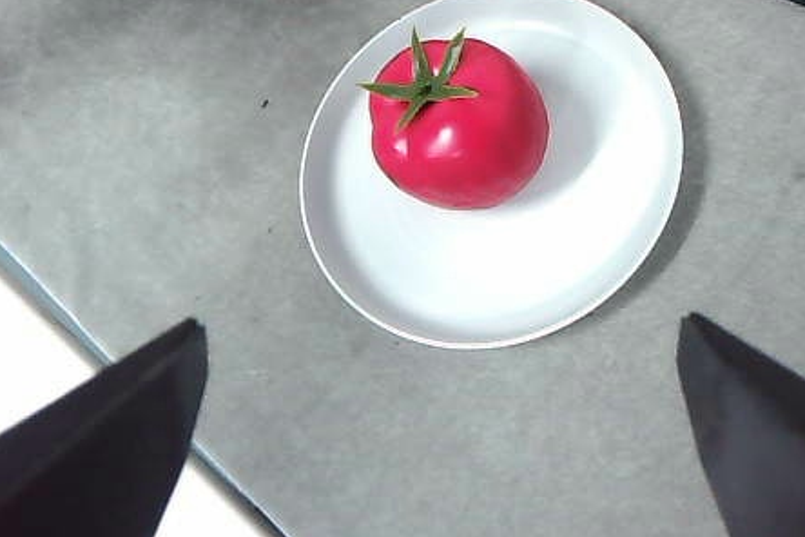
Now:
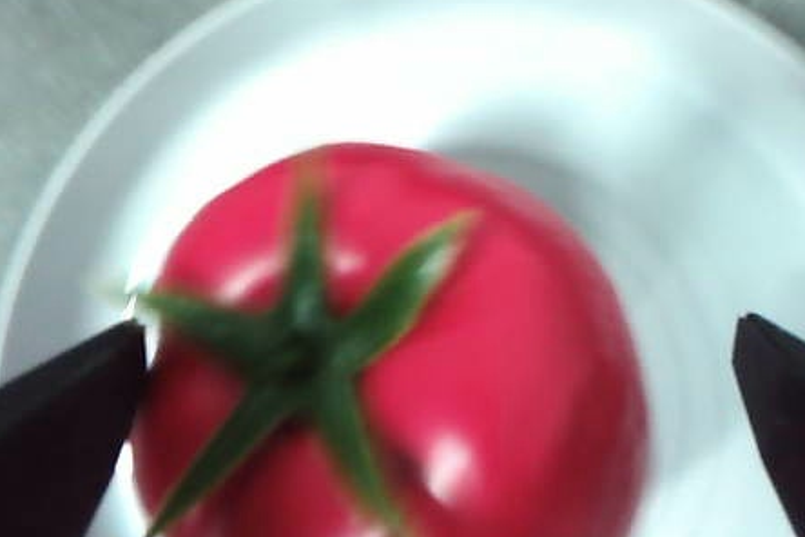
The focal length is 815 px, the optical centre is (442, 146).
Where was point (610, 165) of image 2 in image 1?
[527, 64]
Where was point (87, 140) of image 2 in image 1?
[323, 105]
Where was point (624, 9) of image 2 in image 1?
[517, 6]
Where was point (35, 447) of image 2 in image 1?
on the gripper
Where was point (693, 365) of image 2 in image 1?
[575, 123]
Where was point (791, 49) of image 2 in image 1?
out of view
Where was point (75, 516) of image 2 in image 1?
on the gripper
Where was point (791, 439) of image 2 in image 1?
on the gripper
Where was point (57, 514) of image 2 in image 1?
on the gripper
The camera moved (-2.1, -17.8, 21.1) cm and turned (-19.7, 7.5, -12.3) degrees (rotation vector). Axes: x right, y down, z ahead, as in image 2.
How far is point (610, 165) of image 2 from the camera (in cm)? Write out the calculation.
Same point in image 1: (527, 64)
Lens distortion: small
Without the rotation = (527, 64) rotated by (19.7, -7.5, 12.3) degrees = (472, -227)
Parallax in y = -227 - 165 = -392 px
Pixels from centre = -227 - 146 = -373 px
Depth = (focal length × move down - pixels from centre × move ahead) / parallax = (815 × (-17.8) - (-373) × 21.1) / (-392) = (-14507 - (-7870.3)) / (-392) = -6636.7 / (-392) = 16.9 cm
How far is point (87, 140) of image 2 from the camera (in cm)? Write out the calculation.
Same point in image 1: (323, 105)
Lens distortion: small
Without the rotation = (323, 105) rotated by (19.7, -7.5, 12.3) degrees = (241, -238)
Parallax in y = -238 - 140 = -378 px
Pixels from centre = -238 - 146 = -384 px
Depth = (focal length × move down - pixels from centre × move ahead) / parallax = (815 × (-17.8) - (-384) × 21.1) / (-378) = (-14507 - (-8102.4)) / (-378) = -6404.6 / (-378) = 16.9 cm
